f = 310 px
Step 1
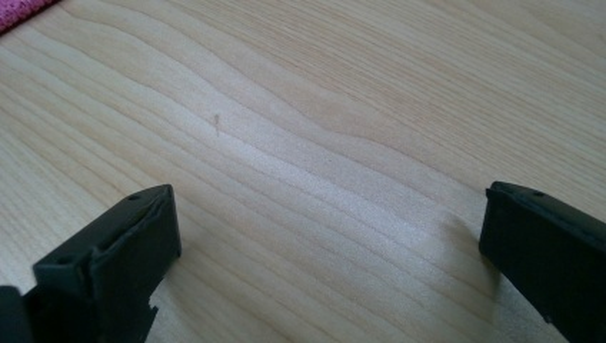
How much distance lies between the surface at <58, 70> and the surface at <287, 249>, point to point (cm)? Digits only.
12.4
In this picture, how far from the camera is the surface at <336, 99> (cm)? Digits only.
12.5
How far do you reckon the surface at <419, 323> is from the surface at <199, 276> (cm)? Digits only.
6.8
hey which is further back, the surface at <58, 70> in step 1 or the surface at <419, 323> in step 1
surface at <58, 70> in step 1
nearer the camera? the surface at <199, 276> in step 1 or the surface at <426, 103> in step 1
surface at <199, 276> in step 1
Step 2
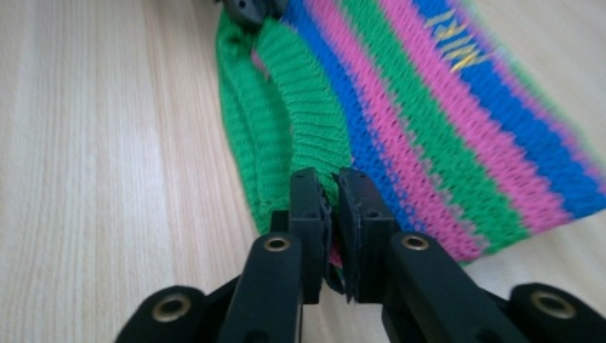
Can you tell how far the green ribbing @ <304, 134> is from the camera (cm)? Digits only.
12.2
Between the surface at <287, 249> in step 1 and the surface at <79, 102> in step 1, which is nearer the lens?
surface at <287, 249> in step 1
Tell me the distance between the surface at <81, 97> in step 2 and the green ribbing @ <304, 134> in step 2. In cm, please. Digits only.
11.4
